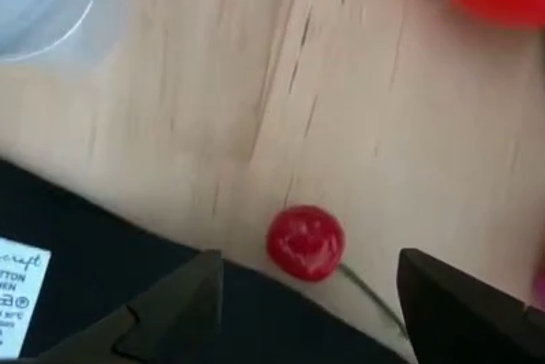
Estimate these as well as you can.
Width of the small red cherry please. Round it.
1 inch.
